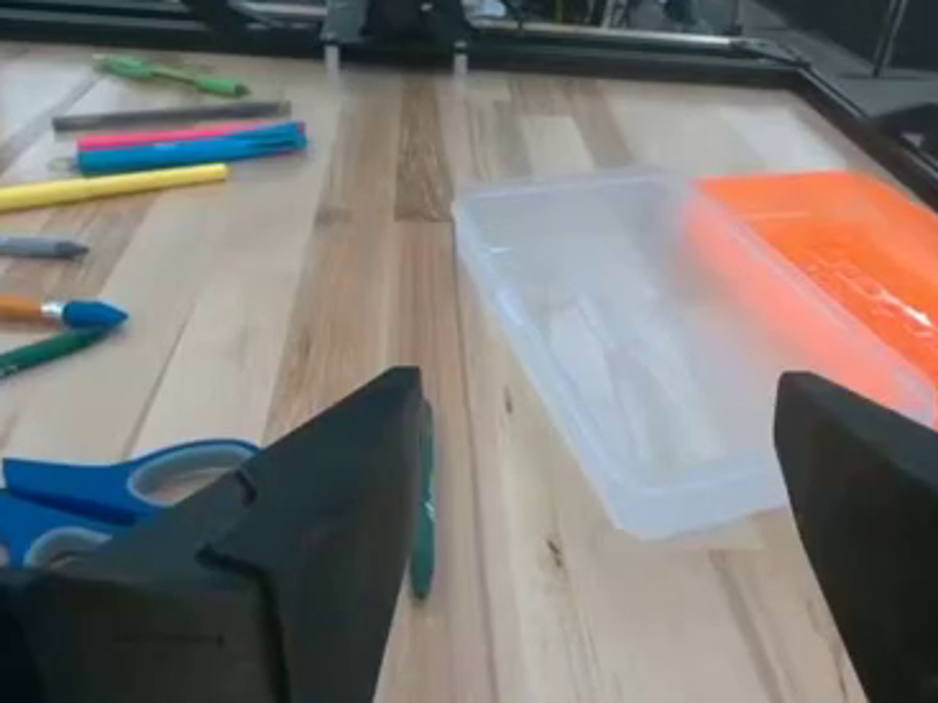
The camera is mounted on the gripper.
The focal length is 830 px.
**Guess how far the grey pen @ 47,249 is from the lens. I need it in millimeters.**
Roughly 397 mm.

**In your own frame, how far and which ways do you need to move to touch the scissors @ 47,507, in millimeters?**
Left 163 mm; down 111 mm; forward 122 mm.

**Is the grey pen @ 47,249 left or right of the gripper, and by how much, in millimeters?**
Left 240 mm.

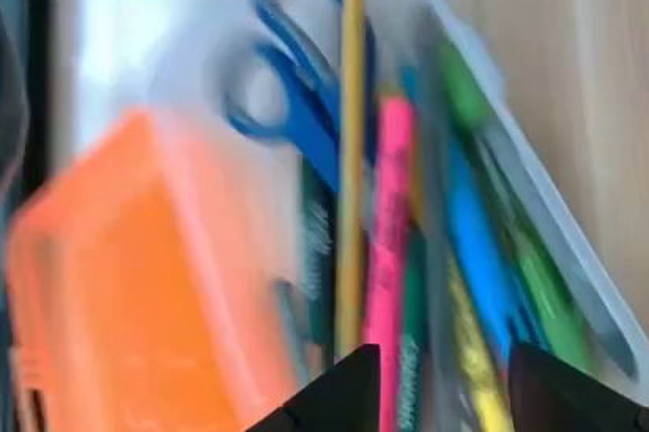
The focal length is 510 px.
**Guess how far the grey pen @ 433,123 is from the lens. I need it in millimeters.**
Roughly 168 mm.

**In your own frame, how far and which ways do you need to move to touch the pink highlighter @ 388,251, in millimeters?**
Left 15 mm; up 5 mm; forward 69 mm.

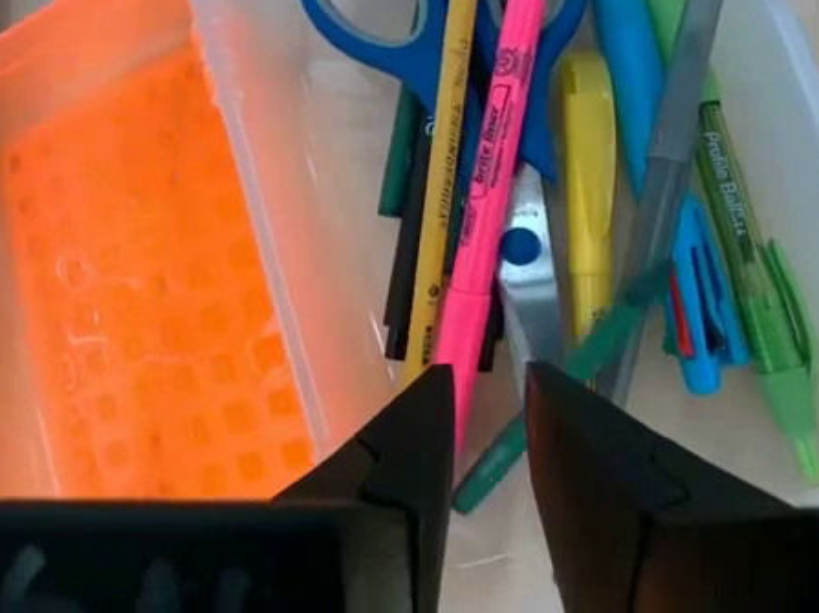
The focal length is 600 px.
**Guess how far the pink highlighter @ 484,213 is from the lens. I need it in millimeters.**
Roughly 149 mm.

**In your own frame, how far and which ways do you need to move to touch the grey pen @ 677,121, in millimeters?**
Right 47 mm; up 45 mm; forward 50 mm.

